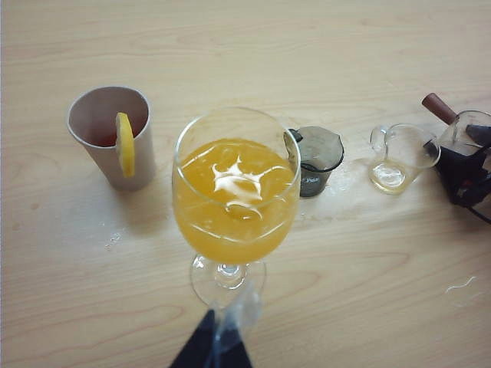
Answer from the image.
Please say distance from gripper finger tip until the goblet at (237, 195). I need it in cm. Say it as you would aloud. ten centimetres
